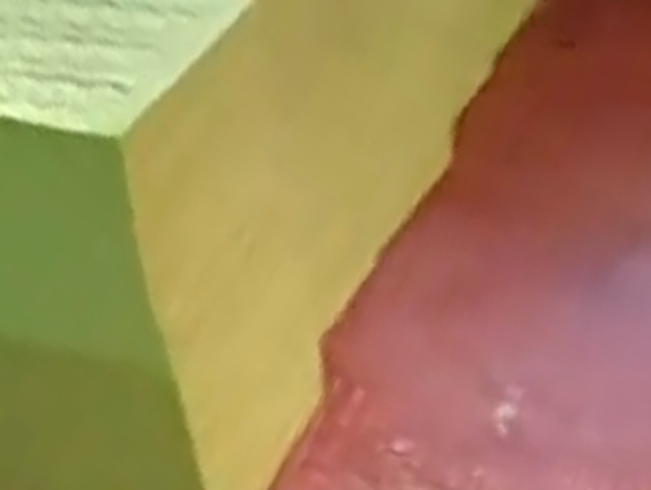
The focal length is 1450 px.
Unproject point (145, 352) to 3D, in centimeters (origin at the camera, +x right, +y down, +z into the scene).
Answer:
(-7.1, 4.2, 57.1)

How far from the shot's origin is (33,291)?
22.62 inches

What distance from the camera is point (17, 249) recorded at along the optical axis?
1.850 ft

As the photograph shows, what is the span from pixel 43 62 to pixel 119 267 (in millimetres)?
85

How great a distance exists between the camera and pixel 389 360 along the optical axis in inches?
28.60

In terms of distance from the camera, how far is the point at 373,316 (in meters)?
0.742

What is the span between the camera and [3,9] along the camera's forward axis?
1.959 feet

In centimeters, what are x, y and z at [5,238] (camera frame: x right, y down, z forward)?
(-12.4, -0.2, 56.3)

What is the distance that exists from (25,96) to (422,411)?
261 mm

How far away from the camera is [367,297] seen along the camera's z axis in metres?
0.748

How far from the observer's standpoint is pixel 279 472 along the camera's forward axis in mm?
668

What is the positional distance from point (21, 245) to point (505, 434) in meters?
0.252

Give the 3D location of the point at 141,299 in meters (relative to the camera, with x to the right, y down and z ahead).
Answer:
(-0.070, 0.021, 0.553)

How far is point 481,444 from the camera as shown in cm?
68.1

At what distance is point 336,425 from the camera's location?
688 mm

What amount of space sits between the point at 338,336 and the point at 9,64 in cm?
23.4

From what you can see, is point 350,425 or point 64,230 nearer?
point 64,230

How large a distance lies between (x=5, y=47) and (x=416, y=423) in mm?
265

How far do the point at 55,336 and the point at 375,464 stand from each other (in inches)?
6.64
